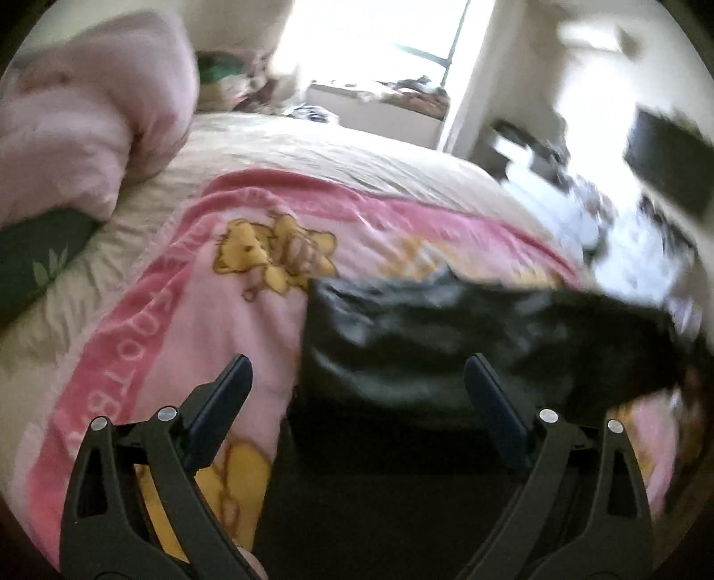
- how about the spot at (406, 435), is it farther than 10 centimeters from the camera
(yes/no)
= Yes
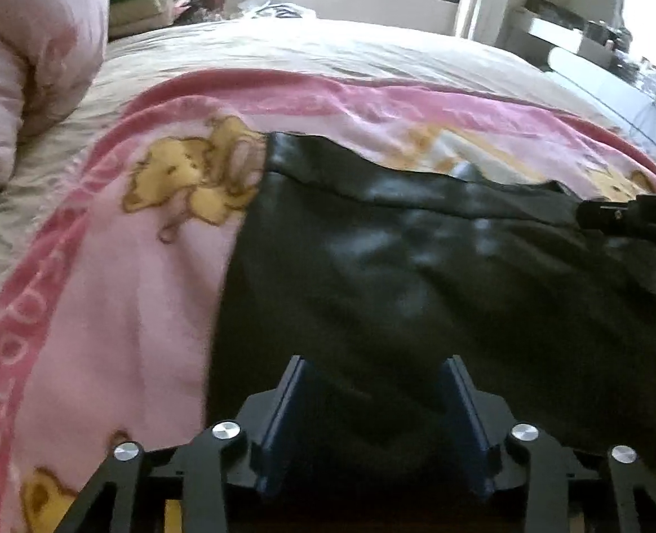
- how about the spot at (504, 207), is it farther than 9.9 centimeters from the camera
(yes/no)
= Yes
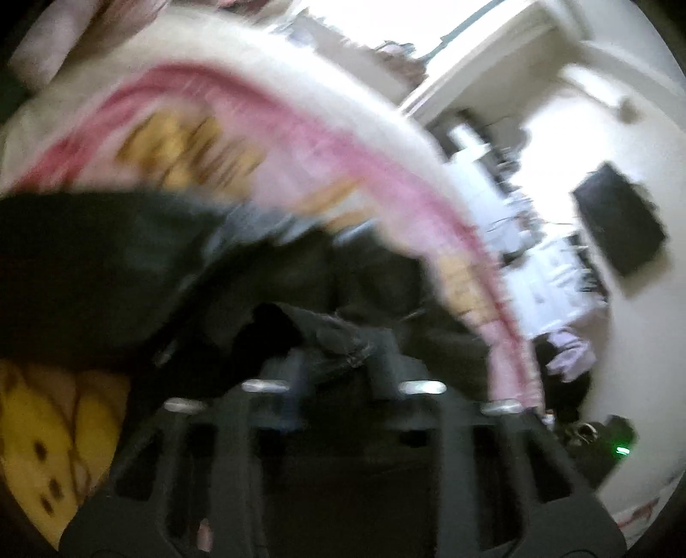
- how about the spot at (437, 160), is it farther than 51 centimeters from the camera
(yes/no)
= Yes
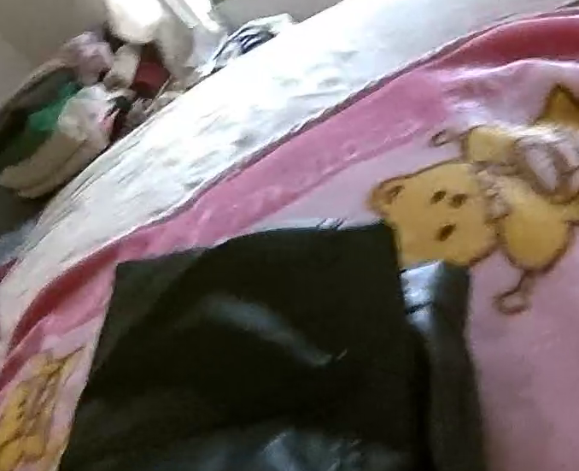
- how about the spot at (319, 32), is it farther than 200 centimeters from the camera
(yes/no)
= No
